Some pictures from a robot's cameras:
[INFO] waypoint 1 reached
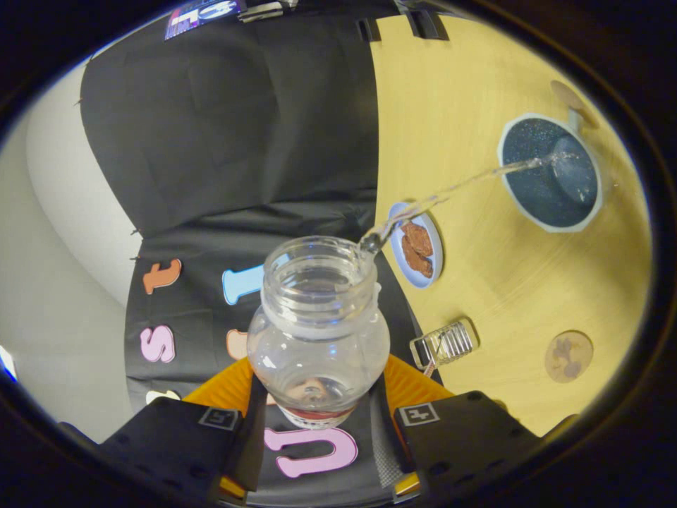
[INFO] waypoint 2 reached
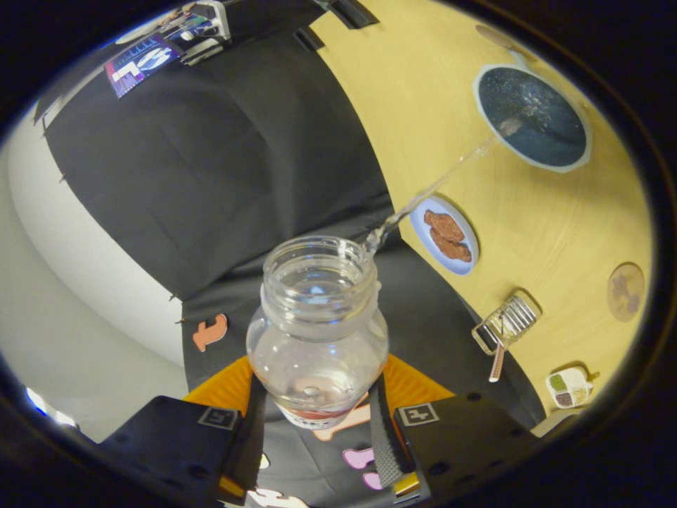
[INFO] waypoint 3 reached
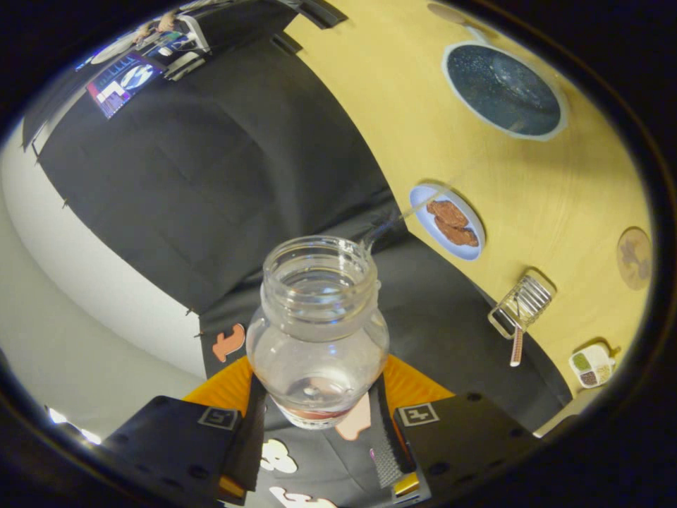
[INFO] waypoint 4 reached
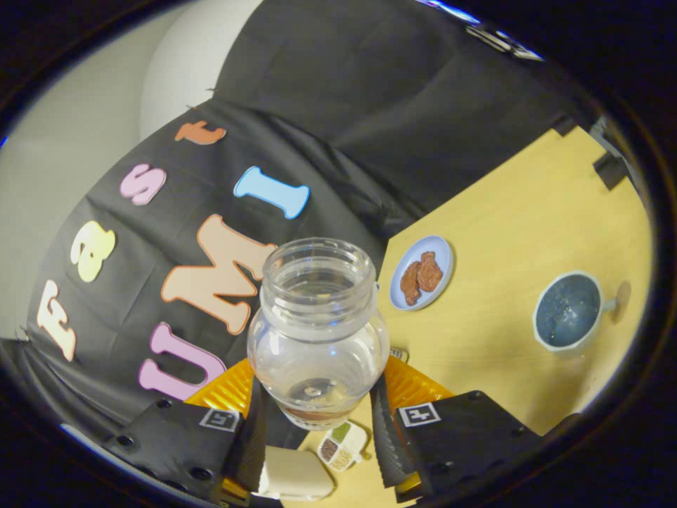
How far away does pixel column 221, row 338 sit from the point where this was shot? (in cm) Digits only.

55.2

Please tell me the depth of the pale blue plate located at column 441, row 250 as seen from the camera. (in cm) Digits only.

47.6

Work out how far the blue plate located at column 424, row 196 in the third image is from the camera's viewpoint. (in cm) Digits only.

44.7

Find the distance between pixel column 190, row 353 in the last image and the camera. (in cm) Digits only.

49.8

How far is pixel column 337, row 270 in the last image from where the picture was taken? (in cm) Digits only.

9.2

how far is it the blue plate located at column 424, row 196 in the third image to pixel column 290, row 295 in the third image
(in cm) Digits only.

45.0

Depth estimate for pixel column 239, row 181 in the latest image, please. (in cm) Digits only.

81.1

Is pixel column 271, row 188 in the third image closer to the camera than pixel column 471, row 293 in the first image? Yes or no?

no

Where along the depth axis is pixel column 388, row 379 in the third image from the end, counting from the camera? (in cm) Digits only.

9.8

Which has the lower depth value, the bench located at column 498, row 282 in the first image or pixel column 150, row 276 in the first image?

bench located at column 498, row 282 in the first image

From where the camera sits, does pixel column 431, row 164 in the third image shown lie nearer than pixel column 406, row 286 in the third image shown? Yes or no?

yes

